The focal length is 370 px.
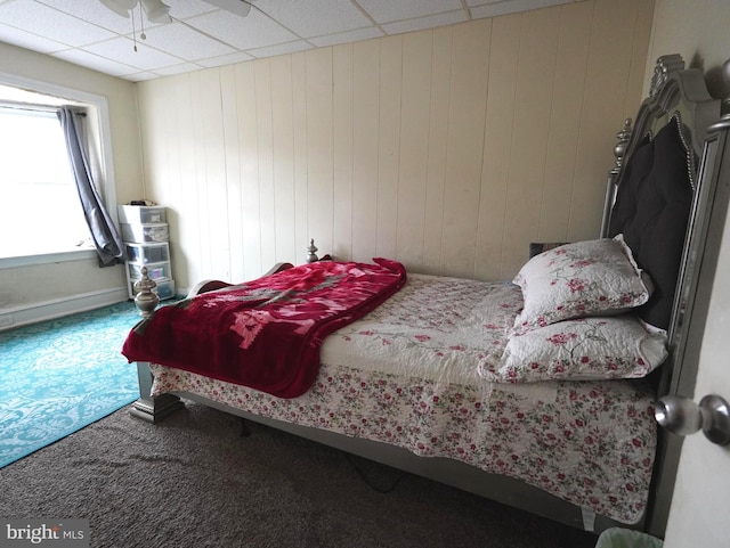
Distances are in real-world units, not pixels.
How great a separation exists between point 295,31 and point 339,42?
36 centimetres

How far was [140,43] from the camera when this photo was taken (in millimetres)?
2955

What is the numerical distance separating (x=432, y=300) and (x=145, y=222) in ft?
10.7

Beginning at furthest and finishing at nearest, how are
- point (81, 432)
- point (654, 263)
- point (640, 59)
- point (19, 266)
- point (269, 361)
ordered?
point (19, 266), point (640, 59), point (81, 432), point (269, 361), point (654, 263)

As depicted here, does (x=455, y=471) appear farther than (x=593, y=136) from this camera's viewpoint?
No

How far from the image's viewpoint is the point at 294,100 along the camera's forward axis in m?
3.21

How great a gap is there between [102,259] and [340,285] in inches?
117

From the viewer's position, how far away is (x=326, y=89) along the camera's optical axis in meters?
3.08

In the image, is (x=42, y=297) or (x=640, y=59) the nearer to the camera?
(x=640, y=59)

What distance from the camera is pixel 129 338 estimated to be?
176cm

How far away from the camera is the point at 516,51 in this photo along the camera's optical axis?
97.0 inches

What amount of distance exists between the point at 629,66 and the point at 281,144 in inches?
103

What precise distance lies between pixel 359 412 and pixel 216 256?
3.01m

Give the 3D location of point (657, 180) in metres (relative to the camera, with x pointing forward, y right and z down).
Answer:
(1.35, 1.07, -0.34)

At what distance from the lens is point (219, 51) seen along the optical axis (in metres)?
3.10

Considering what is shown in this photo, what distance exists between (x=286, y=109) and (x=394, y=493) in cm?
304

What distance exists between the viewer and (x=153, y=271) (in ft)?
13.0

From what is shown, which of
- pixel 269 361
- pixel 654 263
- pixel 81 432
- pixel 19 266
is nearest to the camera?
pixel 654 263

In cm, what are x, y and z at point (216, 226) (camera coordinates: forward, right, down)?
(382, -154, -50)

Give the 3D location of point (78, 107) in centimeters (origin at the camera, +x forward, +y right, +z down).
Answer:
(371, -288, -167)

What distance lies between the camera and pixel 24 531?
49.5 inches

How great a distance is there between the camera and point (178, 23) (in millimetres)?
2604

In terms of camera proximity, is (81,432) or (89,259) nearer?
(81,432)
